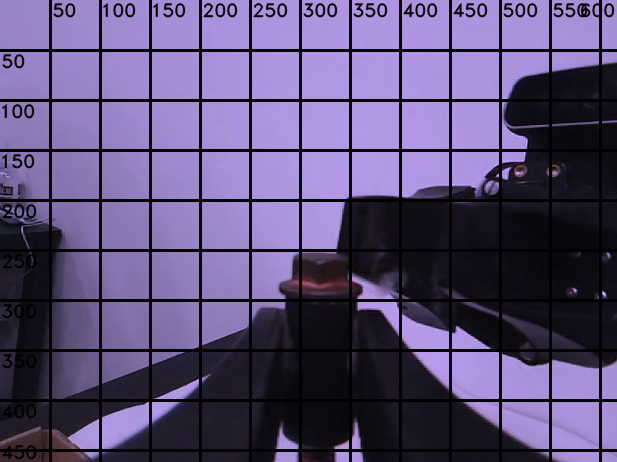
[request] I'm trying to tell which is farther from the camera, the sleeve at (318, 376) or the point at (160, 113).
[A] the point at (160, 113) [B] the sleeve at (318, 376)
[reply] A
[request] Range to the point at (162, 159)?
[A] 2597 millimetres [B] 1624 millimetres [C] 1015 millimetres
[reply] C
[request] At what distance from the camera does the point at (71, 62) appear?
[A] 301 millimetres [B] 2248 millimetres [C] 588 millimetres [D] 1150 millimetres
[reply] D
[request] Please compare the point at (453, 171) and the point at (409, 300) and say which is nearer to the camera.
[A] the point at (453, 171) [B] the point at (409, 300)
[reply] B
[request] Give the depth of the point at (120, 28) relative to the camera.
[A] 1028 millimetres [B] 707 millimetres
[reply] A
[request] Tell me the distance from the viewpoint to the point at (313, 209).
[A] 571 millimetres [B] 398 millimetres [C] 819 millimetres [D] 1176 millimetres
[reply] C
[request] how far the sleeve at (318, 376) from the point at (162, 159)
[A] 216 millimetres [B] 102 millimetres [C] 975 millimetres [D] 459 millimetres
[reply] C
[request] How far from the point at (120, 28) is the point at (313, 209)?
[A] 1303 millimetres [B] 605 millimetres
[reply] B
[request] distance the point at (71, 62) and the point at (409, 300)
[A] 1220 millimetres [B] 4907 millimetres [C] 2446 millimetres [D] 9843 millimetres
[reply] A
